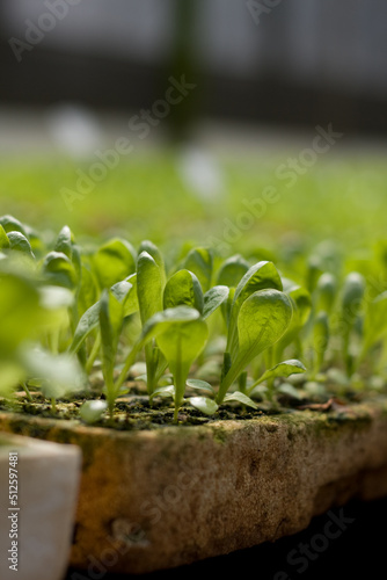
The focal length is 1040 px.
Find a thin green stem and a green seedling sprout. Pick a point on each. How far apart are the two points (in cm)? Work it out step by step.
Thin green stem: pixel (93, 354), depth ≈ 43.6 cm
Green seedling sprout: pixel (256, 332), depth ≈ 39.8 cm
Gap in the image plane ≈ 6.7 cm
Depth gap = 43.6 - 39.8 = 3.8 cm
Total distance = sqrt(gap in the image plane^2 + depth gap^2) = sqrt(6.7^2 + 3.8^2) = 7.7 cm
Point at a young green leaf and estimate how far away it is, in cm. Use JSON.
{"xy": [110, 340], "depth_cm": 37.5}
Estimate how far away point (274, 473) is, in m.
0.39
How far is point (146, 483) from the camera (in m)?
0.35
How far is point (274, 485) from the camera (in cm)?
39.0
